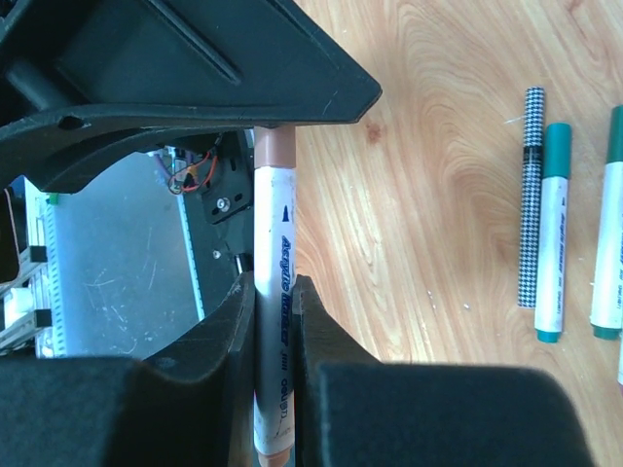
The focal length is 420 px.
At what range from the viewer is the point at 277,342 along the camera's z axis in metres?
0.121

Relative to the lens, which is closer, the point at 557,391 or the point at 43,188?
the point at 557,391

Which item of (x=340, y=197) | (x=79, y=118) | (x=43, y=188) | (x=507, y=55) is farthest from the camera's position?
(x=340, y=197)

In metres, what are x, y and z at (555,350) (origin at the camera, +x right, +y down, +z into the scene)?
(0.139, 0.067, 0.242)

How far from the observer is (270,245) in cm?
12.2

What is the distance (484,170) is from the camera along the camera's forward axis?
271 millimetres

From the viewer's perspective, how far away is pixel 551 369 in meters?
0.243

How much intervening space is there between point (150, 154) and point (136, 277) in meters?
0.154

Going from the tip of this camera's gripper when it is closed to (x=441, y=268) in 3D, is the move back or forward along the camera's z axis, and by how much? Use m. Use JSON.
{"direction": "forward", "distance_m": 0.136}

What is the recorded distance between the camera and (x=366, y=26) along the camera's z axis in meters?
0.331

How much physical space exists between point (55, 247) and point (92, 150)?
25.10 inches

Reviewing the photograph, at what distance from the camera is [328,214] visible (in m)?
0.344

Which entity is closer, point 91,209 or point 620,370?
point 620,370

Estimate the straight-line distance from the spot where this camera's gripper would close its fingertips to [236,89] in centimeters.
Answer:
6.9

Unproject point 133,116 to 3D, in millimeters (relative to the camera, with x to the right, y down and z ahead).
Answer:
(-47, -31, 109)

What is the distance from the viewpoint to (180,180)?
45.7 cm

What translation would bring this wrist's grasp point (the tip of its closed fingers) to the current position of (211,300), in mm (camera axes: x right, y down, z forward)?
(-90, 49, 273)

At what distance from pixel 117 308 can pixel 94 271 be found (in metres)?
0.082

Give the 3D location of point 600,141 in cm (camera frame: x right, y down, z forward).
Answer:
(15.9, -5.1, 23.5)

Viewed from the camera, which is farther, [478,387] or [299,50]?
[299,50]

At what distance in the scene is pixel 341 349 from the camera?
0.271 ft

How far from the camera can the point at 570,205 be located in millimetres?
241

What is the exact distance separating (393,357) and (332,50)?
0.243m

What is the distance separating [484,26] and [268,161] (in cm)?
22.9

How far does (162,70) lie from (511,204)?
223 millimetres

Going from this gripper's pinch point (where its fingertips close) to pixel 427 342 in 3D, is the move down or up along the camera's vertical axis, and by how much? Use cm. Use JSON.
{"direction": "down", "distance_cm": 5.6}

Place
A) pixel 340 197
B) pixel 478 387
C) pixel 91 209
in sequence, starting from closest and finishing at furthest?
1. pixel 478 387
2. pixel 340 197
3. pixel 91 209
